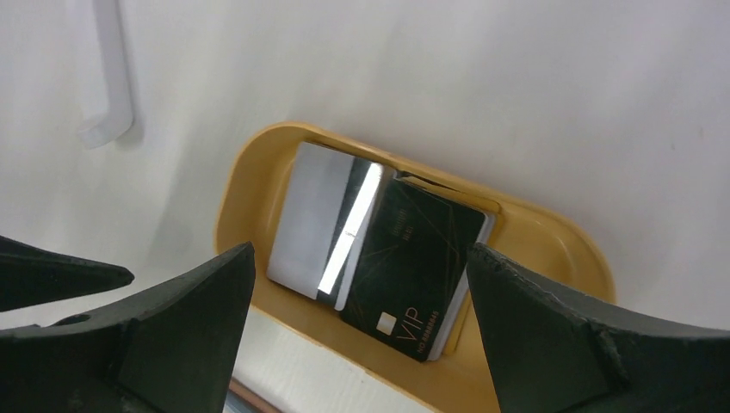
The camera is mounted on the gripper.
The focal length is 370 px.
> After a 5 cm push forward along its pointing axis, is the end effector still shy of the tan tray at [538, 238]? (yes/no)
no
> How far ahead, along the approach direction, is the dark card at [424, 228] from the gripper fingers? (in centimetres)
Around 3.3 cm to go.
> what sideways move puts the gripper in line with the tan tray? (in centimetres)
Best guess: 8.7 cm right.
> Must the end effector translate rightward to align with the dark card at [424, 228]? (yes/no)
yes
